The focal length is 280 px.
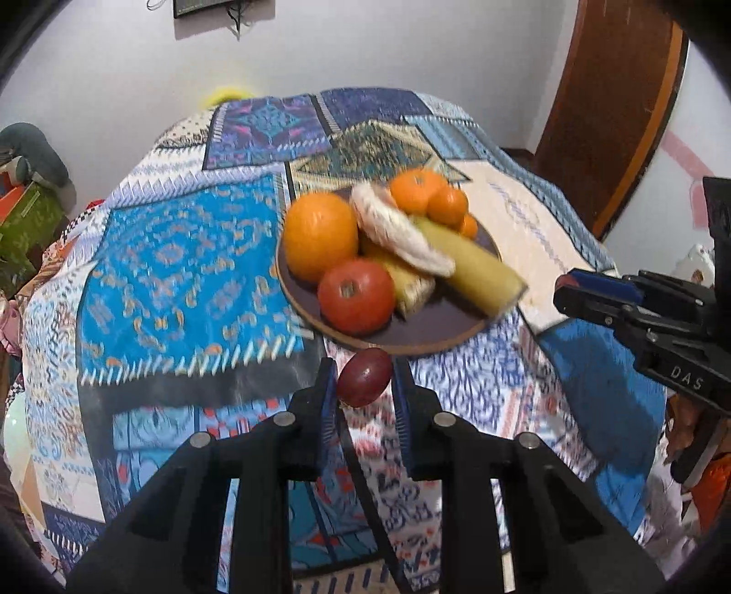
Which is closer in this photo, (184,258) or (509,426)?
(509,426)

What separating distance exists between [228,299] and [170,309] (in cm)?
5.5

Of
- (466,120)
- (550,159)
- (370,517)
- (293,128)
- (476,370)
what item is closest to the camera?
(370,517)

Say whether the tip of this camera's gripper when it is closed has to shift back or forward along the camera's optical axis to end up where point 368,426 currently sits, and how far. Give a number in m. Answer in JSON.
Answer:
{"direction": "forward", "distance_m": 0.031}

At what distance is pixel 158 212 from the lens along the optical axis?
0.861 feet

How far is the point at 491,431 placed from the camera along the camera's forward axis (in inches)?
6.23

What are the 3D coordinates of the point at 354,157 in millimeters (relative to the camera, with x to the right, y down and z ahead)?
(-15, -186, 347)

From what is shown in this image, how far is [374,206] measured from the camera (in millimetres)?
185

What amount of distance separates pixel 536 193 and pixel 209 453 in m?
0.46

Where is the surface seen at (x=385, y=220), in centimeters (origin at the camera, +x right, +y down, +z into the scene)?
(1.3, -4.9, 18.0)

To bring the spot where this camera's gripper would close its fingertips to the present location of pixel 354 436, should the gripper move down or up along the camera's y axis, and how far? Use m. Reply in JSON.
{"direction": "down", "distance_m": 0.051}

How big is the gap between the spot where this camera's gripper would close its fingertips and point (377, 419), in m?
0.06

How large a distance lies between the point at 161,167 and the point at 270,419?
1.380ft

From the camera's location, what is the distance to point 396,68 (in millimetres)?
1042

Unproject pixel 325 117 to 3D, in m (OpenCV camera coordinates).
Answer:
(-0.076, -0.326, 0.440)

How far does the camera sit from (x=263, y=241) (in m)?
0.24

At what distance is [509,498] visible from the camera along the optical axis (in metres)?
0.05

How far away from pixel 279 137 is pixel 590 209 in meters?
1.95

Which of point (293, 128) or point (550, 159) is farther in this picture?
point (550, 159)

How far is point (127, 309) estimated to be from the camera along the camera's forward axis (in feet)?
0.58

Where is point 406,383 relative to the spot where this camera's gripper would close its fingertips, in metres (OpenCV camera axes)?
(0.015, -0.002, -0.029)

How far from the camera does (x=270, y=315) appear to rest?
0.20 m

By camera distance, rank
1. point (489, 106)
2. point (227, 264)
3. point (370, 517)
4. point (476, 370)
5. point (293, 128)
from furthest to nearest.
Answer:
point (489, 106) > point (293, 128) > point (227, 264) > point (476, 370) > point (370, 517)

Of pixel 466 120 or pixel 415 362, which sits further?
pixel 466 120

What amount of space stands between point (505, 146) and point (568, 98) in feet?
2.24

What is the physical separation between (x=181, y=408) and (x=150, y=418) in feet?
0.09

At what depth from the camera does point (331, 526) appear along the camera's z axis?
0.12 metres
